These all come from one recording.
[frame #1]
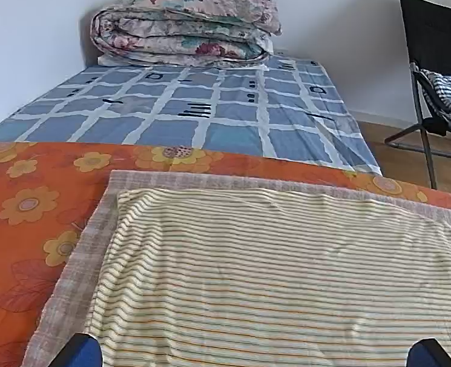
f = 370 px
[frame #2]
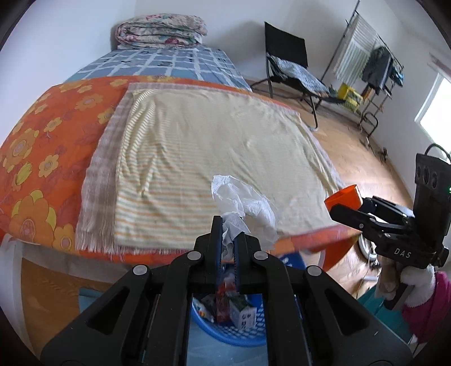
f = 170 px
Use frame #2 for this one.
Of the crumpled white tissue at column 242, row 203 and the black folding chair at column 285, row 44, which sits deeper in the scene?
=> The black folding chair.
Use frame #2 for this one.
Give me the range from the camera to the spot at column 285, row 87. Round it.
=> 186 cm.
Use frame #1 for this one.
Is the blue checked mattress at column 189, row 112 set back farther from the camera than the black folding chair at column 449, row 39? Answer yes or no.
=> No.
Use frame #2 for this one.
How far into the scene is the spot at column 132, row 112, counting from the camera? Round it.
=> 36 cm.
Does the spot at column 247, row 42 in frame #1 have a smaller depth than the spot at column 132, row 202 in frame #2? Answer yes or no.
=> No.
